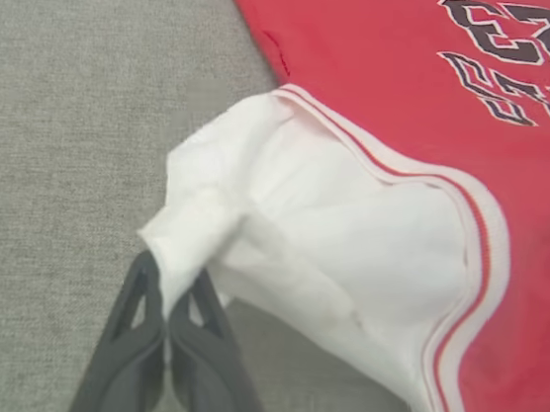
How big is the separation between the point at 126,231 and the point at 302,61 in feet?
0.459

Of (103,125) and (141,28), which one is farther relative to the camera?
(141,28)

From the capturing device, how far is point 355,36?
30.2 cm

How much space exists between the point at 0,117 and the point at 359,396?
186mm

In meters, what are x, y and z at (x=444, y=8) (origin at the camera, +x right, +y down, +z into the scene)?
(0.112, -0.133, 0.355)

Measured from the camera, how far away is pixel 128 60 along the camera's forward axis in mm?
242

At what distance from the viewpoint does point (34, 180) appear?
182 mm

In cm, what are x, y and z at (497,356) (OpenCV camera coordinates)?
(7.4, 5.1, 17.6)

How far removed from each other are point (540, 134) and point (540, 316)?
0.374 feet

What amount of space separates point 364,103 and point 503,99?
0.279ft

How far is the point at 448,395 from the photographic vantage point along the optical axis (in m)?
0.162

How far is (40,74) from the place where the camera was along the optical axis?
0.728 feet

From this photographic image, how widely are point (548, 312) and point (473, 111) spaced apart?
0.118 m

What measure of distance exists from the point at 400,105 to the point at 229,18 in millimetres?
111

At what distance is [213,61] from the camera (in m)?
0.255

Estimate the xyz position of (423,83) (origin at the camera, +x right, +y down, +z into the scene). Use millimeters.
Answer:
(78, -66, 281)

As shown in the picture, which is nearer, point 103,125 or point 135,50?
point 103,125

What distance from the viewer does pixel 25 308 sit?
0.499ft

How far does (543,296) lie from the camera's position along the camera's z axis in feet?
0.643

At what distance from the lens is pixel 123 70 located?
236 mm
